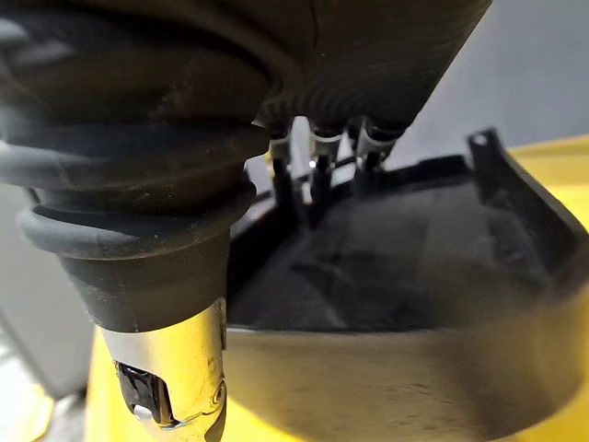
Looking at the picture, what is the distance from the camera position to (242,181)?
0.210 feet

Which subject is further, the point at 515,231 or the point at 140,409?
the point at 515,231

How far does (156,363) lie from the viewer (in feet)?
0.221

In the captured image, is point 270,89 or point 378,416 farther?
point 378,416

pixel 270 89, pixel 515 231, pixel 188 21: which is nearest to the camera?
pixel 188 21

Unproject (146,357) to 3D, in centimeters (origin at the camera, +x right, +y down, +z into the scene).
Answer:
(-3.4, 3.0, 6.6)

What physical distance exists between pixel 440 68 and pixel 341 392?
0.119m

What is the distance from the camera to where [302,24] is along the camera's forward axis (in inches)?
2.03

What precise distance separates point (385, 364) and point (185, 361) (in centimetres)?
8.4

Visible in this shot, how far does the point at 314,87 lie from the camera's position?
0.074m

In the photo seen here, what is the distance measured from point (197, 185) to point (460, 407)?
127 millimetres

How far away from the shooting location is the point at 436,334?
117 mm

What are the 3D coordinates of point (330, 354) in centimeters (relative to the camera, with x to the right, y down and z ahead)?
(1.8, 5.2, 12.0)

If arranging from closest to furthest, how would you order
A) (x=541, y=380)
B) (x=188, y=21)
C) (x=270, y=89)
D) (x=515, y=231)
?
1. (x=188, y=21)
2. (x=270, y=89)
3. (x=541, y=380)
4. (x=515, y=231)

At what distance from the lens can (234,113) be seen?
0.054m

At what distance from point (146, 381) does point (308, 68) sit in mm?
85

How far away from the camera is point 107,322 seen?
2.45 inches

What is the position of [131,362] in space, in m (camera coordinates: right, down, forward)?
(-0.038, 0.031, 0.067)

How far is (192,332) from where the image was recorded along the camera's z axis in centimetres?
6.8

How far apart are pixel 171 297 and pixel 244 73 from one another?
0.156ft

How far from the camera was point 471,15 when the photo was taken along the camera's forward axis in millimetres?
54

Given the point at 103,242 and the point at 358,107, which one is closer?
the point at 103,242

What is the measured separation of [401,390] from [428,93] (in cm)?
10.9
